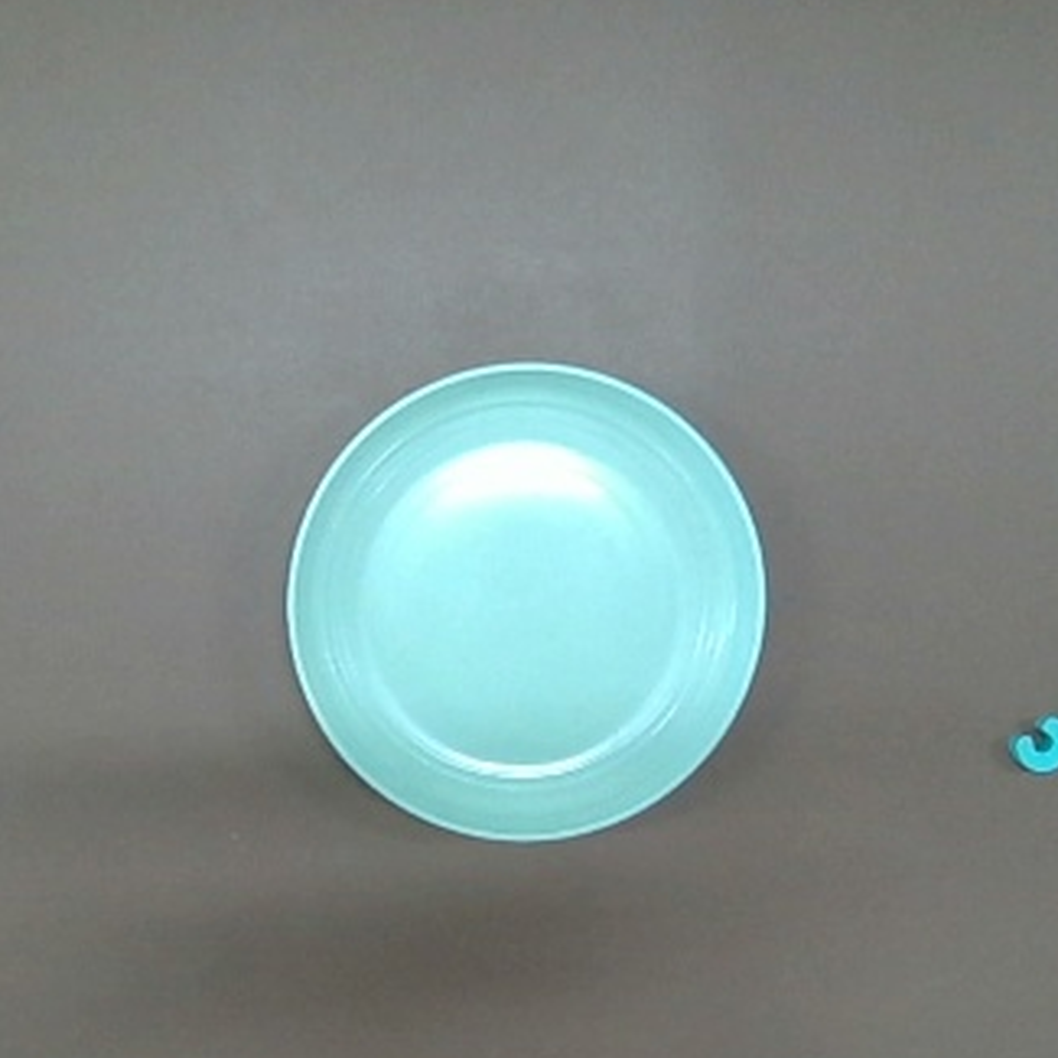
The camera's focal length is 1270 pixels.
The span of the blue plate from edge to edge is 196 millimeters.
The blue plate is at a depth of 535 millimeters.
